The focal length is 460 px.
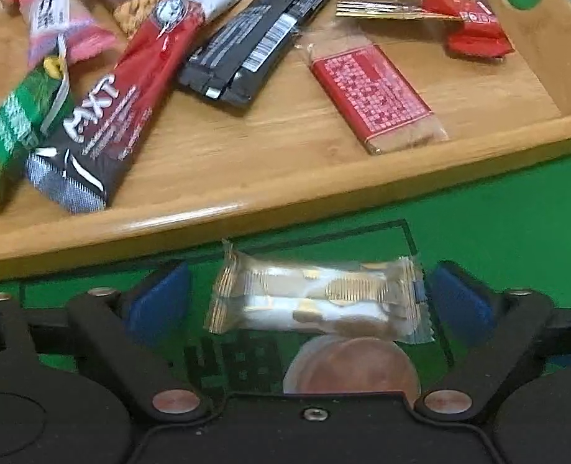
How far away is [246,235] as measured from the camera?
0.176 m

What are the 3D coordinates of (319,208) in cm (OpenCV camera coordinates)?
(1.2, -0.8, 16.5)

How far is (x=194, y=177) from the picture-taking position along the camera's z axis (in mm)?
177

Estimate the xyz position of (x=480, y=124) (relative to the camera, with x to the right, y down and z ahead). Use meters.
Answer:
(0.090, -0.047, 0.195)

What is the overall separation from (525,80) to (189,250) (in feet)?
0.610

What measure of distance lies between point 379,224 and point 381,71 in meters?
0.070

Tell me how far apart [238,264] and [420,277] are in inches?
2.56

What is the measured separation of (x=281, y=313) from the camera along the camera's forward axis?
155 millimetres

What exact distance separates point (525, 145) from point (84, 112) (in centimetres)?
17.9

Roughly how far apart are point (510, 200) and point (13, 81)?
0.242m

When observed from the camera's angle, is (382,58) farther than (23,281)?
Yes

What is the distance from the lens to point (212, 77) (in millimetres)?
183

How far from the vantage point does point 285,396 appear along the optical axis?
0.067 m

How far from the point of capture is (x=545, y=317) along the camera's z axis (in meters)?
0.085

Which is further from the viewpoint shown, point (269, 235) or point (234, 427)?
point (269, 235)

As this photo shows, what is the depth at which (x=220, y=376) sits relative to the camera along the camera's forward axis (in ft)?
0.512

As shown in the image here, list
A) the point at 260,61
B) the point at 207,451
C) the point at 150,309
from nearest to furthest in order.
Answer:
the point at 207,451 < the point at 150,309 < the point at 260,61

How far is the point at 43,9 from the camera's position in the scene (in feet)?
0.579

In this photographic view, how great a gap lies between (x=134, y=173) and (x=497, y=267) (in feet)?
0.495

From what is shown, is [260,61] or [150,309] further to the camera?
[260,61]

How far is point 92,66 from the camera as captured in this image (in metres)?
0.192

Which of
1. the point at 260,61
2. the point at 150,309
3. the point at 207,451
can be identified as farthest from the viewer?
the point at 260,61

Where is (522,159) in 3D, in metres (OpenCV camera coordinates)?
(0.102, -0.028, 0.180)
